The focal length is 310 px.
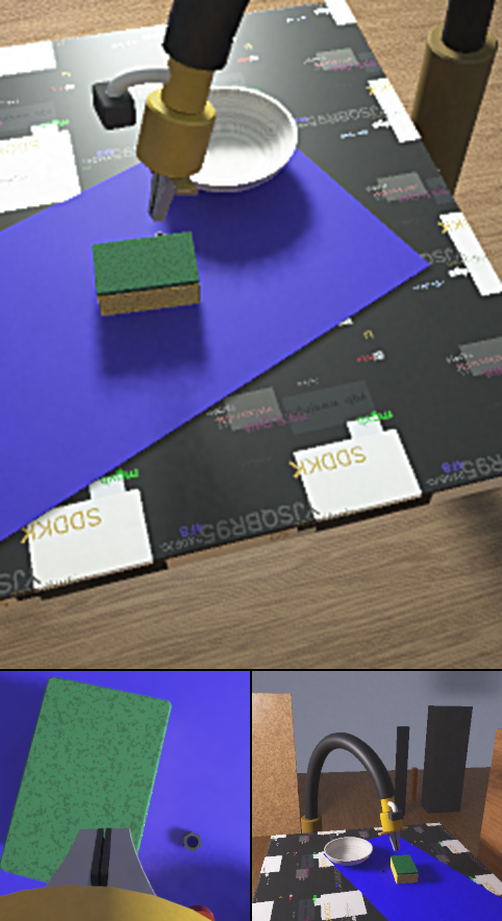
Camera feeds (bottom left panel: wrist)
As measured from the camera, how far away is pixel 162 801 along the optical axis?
188 millimetres

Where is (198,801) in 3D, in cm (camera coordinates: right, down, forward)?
(4.4, 0.3, 18.6)

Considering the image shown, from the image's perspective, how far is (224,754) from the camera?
0.184 metres

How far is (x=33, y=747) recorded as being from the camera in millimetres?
155

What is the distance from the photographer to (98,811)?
15.3cm

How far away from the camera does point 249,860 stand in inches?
7.28

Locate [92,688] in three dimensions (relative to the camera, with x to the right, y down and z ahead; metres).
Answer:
(-0.016, -0.054, 0.151)

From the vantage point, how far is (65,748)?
0.154 metres

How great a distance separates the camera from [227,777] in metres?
0.184

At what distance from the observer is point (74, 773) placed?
15.4 cm

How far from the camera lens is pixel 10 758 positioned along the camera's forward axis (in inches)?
7.71
